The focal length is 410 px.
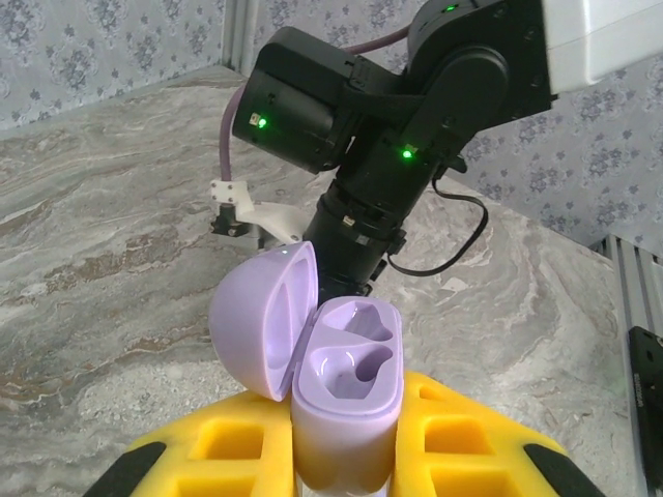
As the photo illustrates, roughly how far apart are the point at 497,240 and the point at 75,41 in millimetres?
597

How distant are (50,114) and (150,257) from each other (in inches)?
11.48

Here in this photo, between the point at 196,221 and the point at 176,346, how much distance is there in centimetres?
15.1

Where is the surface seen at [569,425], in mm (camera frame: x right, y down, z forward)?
(214, 162, 370)

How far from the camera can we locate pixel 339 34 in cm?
67.7

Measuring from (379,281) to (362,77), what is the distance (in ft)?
0.805

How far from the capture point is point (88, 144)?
46.9 centimetres

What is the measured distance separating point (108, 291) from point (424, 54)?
305mm

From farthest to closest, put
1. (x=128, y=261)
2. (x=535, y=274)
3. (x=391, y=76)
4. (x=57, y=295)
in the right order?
(x=535, y=274) → (x=128, y=261) → (x=57, y=295) → (x=391, y=76)

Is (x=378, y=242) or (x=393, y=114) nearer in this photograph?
(x=393, y=114)

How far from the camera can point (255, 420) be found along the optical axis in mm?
68

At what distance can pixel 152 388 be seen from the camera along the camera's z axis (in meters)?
0.295

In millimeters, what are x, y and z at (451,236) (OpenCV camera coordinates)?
(149, -16, 531)

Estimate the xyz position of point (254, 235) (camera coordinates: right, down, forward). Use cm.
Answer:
(-6.1, -1.0, 30.3)

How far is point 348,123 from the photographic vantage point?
0.238 metres

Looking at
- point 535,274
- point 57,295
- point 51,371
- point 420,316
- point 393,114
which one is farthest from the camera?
point 535,274

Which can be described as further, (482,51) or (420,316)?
(420,316)

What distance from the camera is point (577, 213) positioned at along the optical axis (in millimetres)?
661

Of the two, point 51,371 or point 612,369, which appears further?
point 612,369

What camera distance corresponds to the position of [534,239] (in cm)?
57.9

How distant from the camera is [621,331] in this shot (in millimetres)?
485

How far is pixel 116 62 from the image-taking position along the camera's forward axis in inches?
22.07

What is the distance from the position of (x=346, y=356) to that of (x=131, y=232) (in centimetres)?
37.4
